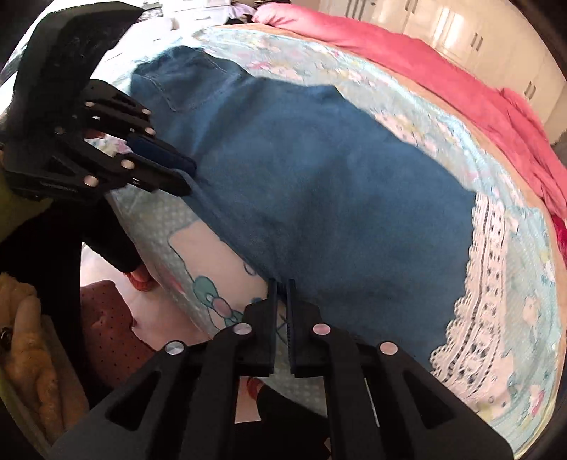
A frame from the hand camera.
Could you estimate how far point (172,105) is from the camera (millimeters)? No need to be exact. 187mm
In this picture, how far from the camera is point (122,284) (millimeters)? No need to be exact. 530mm
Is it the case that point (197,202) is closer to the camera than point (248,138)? yes
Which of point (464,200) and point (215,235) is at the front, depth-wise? point (215,235)
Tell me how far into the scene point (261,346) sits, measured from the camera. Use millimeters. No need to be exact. 72mm
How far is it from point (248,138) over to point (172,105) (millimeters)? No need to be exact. 113mm
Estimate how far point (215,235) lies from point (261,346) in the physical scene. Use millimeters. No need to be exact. 88mm
